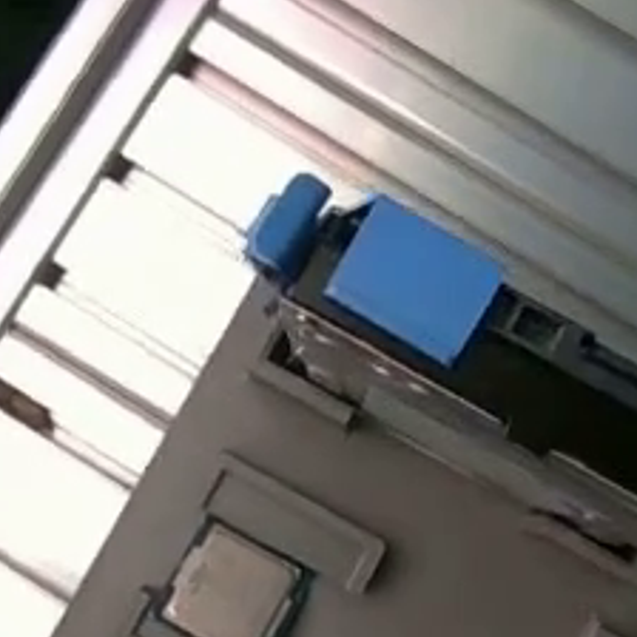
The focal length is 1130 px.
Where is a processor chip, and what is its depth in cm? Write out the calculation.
Location: (231, 598)
Endpoints: (179, 565), (281, 621)
Span in the image = sqrt((281 - 179)^2 + (621 - 565)^2) = 116 px
Physical span: about 3.4 cm
Distance = focal length * physical span / span in the image = 1130 * 3.4 / 116 = 33.1 cm
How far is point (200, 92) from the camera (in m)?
0.35
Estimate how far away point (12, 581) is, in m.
0.35
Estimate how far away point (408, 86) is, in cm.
35.6
